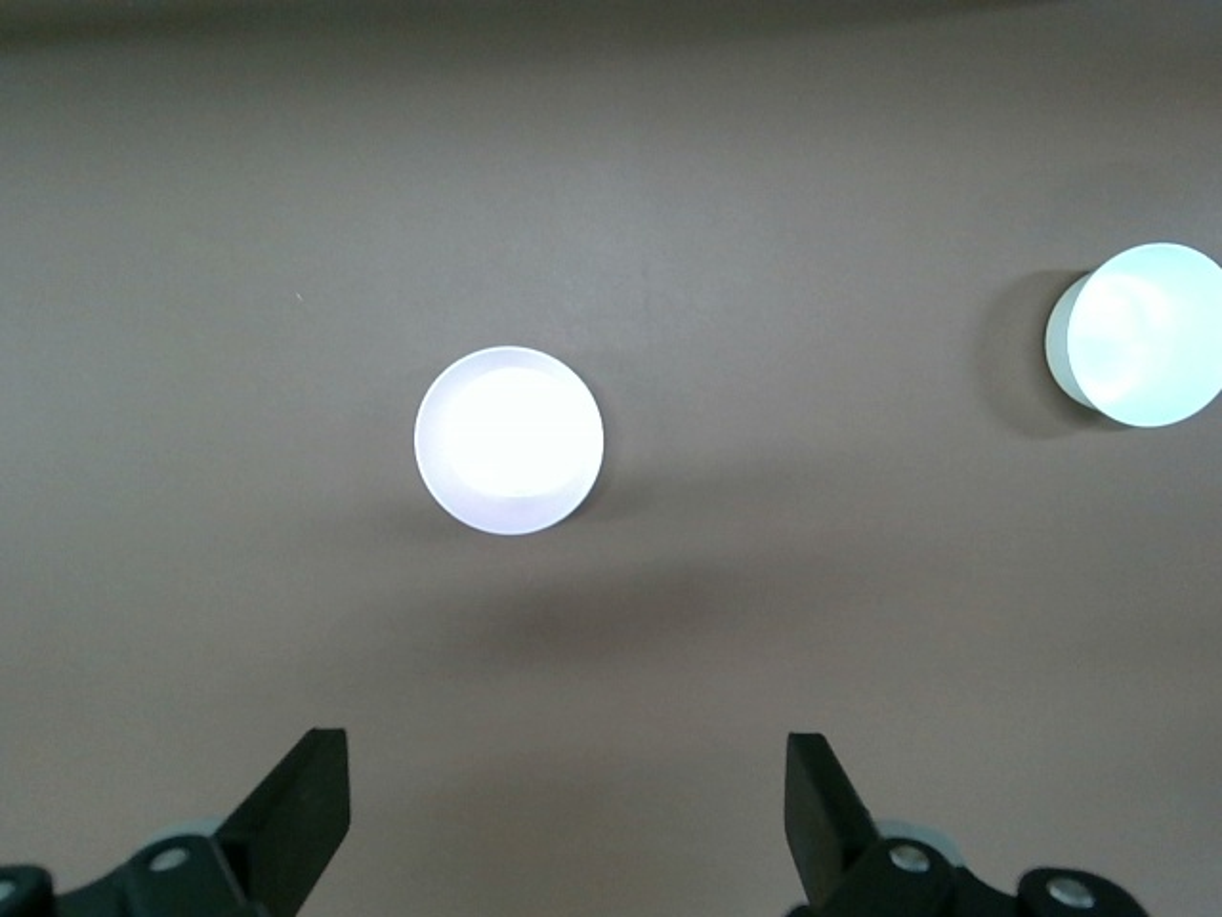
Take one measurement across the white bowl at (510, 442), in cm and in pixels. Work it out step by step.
Real span ≈ 12.1 cm
Endpoints: (442, 373), (575, 507)
Span in the image = √((575 - 442)² + (507 - 373)²) = 189 px
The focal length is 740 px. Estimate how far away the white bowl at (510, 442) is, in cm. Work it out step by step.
Depth = focal length · real span / span in the image = 740 · 12.1 / 189 = 47.4 cm
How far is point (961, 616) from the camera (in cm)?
54.0
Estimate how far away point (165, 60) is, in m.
0.48
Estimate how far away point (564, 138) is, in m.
0.49
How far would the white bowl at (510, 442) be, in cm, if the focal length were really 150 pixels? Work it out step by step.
Depth = focal length · real span / span in the image = 150 · 12.1 / 189 = 9.6 cm
